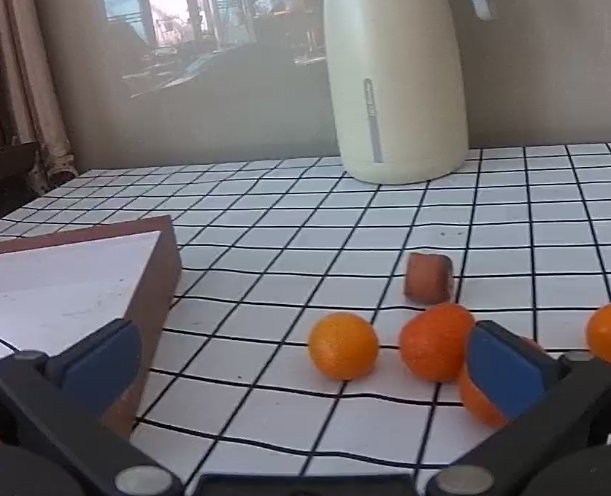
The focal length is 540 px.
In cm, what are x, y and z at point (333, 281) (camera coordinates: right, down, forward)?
(1.9, 2.2, 36.7)

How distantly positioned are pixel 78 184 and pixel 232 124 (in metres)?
0.24

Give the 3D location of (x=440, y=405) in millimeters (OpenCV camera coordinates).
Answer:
(62, 73, 240)

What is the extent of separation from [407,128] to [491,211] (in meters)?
0.12

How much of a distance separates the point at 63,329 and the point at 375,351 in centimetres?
22.1

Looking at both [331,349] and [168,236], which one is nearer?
[331,349]

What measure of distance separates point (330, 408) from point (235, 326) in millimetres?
103

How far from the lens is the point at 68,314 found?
36.8 centimetres

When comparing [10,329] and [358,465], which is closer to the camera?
[358,465]

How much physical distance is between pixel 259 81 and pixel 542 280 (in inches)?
18.16

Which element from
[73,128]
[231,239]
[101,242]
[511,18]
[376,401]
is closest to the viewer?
[376,401]

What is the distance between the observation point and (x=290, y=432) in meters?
0.24

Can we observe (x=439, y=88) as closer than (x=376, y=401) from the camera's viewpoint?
No

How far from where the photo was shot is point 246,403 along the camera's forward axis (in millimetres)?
266

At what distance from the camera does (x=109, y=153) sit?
79.6 centimetres

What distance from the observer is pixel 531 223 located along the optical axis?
1.268ft

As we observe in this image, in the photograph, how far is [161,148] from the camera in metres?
0.76

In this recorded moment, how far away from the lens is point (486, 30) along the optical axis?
0.54 meters

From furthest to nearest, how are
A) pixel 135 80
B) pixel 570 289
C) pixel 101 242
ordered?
pixel 135 80 → pixel 101 242 → pixel 570 289

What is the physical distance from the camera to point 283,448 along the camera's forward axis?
0.23 m

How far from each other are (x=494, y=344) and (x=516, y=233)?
0.949 feet

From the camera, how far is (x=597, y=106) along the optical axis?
527mm

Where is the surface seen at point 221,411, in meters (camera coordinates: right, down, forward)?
(-0.042, 0.082, 0.262)
